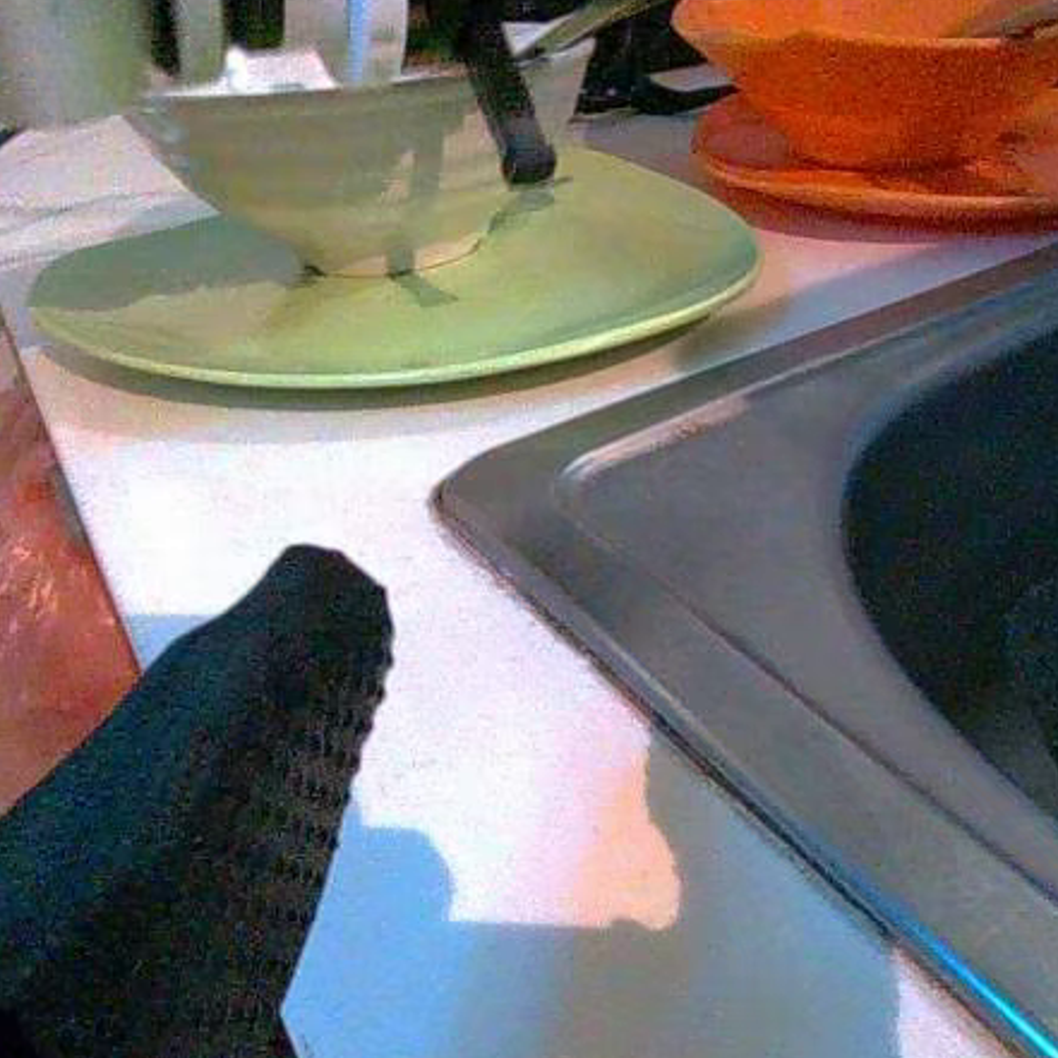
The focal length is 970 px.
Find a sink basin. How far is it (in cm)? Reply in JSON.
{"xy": [790, 538], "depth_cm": 20.1}
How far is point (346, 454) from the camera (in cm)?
24.2
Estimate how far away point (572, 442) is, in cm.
23.5
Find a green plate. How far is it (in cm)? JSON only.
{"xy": [615, 255], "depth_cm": 32.6}
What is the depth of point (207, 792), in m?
0.065
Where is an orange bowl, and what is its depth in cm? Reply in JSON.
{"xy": [860, 70], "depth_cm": 34.7}
